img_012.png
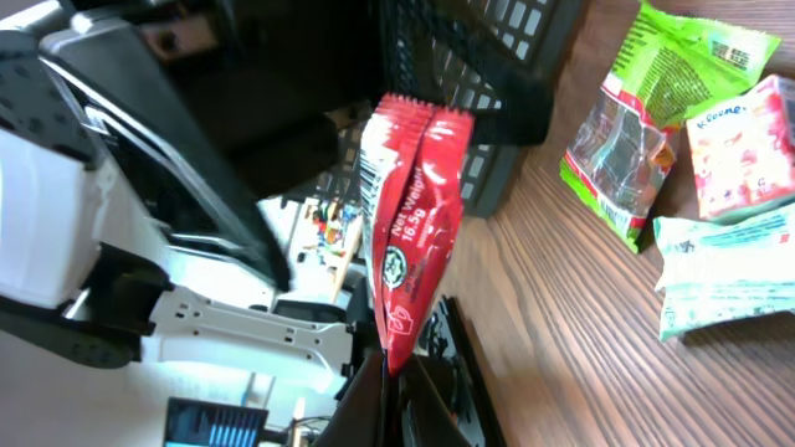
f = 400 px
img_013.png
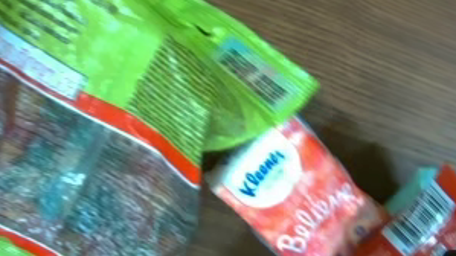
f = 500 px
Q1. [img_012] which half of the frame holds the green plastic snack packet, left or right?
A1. Right

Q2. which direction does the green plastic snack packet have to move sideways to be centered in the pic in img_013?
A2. Right

